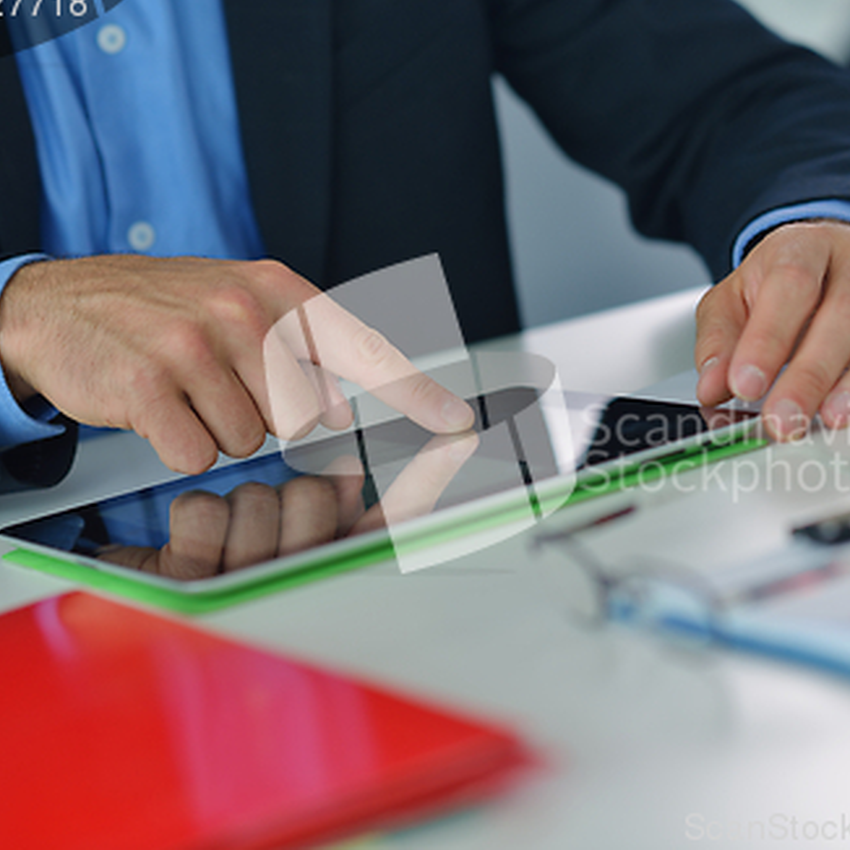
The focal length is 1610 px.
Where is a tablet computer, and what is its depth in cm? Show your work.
Position in the image: (376, 491)
Edges: (6, 538), (752, 413)
Size in pixels = sqrt((752 - 6)^2 + (538 - 413)^2) = 756 px
Actual size: about 26.0 cm
Distance = focal length * actual size / size in pixels = 1610 * 26.0 / 756 = 55.4 cm
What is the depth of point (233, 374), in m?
0.637
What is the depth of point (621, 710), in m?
0.390
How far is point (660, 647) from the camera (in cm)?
41.0
